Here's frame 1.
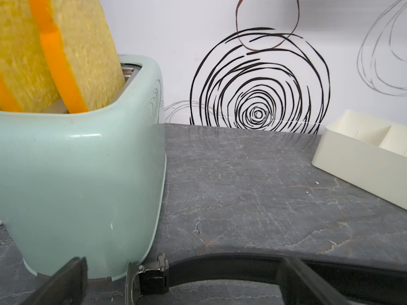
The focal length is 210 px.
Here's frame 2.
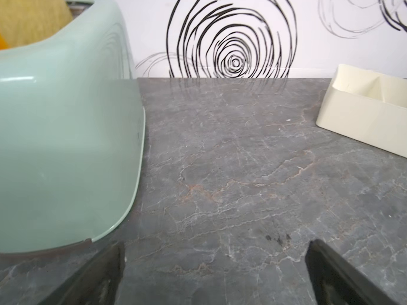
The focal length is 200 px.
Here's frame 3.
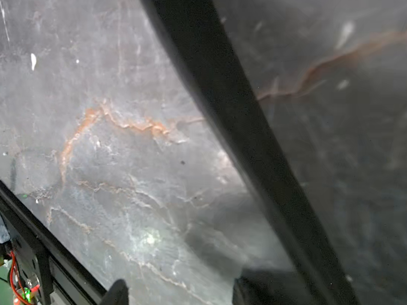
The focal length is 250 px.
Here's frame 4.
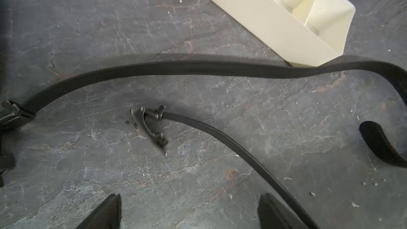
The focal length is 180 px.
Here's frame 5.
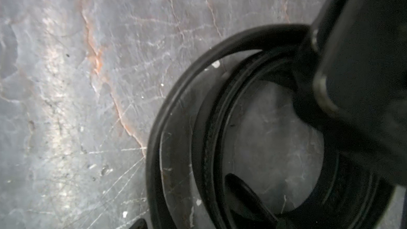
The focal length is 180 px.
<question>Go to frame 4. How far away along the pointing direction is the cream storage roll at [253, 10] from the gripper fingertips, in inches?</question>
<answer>10.2</answer>
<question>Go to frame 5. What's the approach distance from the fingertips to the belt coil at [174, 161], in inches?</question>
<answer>1.5</answer>
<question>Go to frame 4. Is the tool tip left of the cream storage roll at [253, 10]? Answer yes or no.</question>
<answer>Yes.</answer>
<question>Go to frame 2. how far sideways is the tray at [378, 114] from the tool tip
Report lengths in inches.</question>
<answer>right by 9.5</answer>
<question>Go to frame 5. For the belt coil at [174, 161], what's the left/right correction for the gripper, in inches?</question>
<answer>left by 1.1</answer>
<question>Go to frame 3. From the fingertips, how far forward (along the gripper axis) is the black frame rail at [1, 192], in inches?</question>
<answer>5.7</answer>
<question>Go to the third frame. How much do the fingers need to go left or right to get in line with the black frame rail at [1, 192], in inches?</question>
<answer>left by 7.3</answer>
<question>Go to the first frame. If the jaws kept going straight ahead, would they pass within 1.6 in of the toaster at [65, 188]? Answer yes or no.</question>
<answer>No.</answer>
